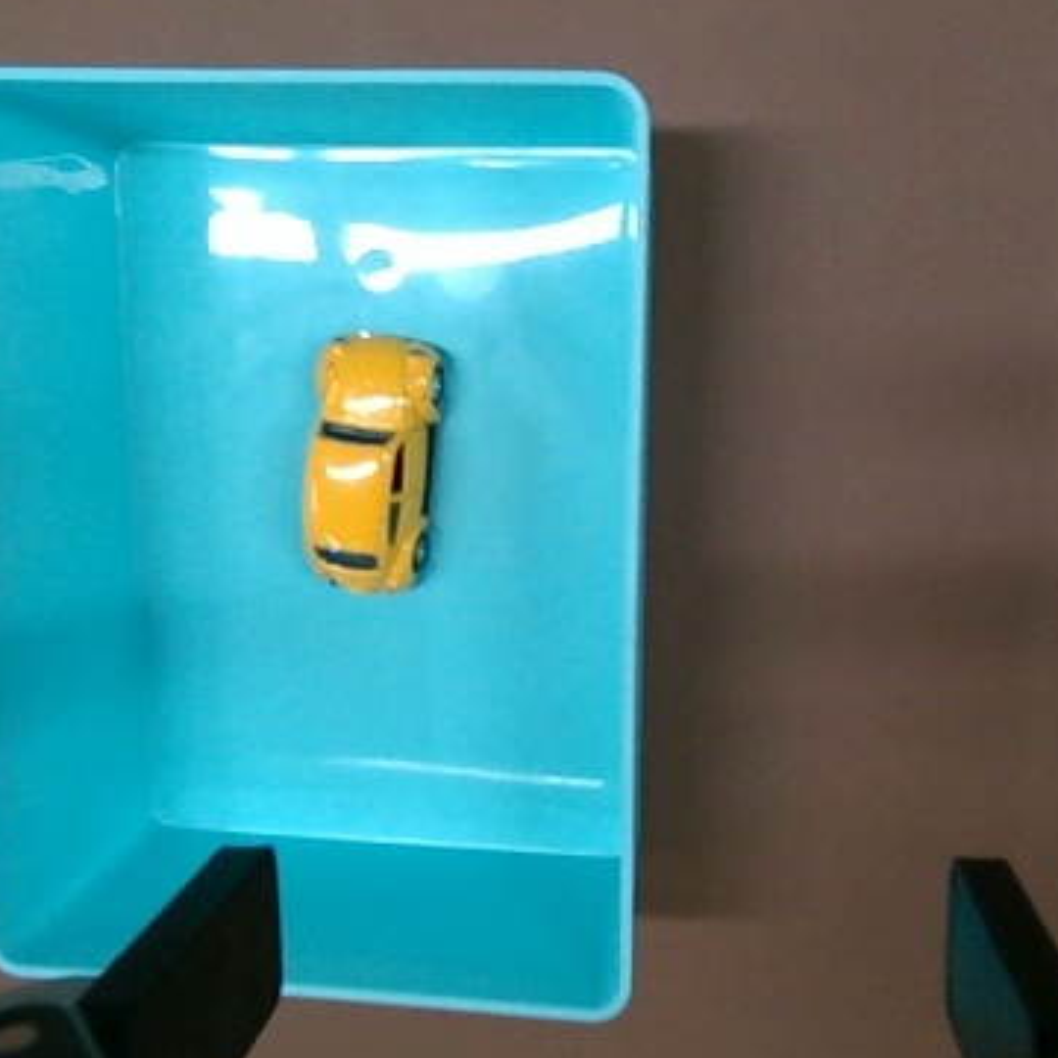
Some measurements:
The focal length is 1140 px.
Q1. Measured side to side, is the car larger than 2.9 centimeters? Yes or no?
A1. yes

Q2. How long is the car in actual size? Tell me briefly.
A2. I'd guess 10.3 centimeters.

Q3. Straight-line distance, the car at x=371, y=462 to the bin at x=36, y=539? Tell me briefly.
A3. Roughly 12.9 centimeters.

Q4. What's the depth of the bin in this frame? Tell me briefly.
A4. It's roughly 43.0 centimeters from the lens.

